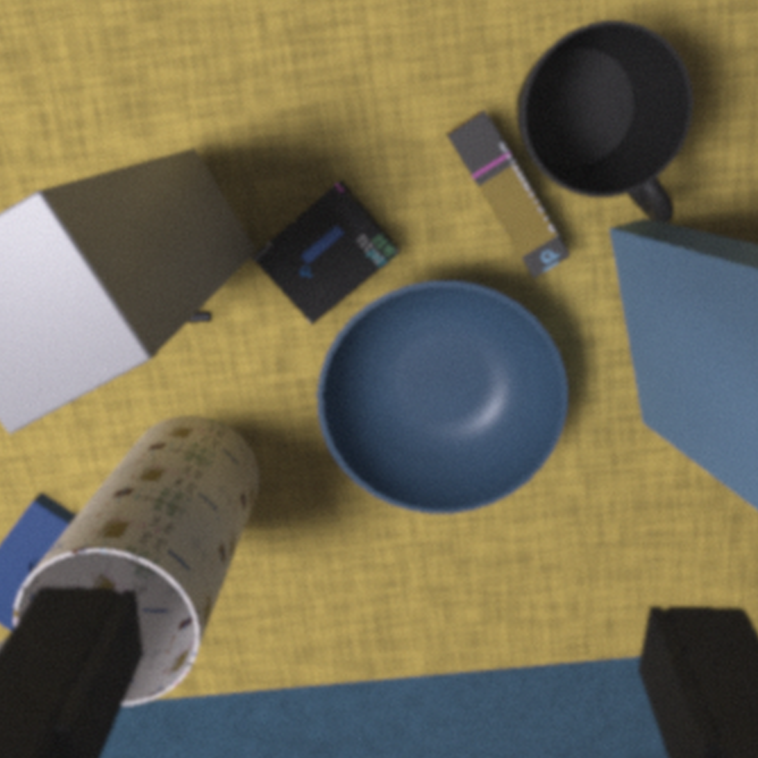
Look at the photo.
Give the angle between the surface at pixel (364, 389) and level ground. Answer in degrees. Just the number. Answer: 38
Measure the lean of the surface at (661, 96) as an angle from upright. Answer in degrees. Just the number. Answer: 5
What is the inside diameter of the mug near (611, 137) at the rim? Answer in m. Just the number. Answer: 0.071
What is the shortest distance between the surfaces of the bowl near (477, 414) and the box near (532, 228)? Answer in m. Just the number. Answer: 0.019
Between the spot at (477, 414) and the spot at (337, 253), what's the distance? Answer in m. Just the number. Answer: 0.127
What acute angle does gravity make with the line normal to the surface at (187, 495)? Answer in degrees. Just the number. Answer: 90
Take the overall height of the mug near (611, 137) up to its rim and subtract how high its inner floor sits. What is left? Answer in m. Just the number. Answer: 0.067
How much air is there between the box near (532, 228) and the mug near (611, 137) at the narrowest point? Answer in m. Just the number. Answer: 0.009
